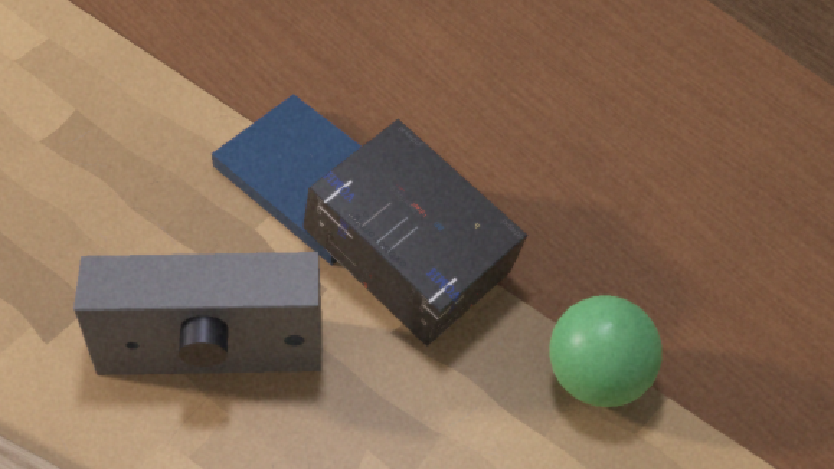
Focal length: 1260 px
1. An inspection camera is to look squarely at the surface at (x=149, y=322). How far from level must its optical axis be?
around 0°
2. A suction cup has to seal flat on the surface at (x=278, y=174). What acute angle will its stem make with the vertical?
around 0°
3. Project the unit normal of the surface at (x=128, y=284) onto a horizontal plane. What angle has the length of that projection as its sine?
around 0°
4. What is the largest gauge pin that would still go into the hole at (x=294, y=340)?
around 0.3 inches
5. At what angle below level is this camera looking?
around 55°
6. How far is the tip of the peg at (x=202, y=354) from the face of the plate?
around 0.5 inches
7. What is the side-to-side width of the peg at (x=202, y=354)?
around 0.7 inches
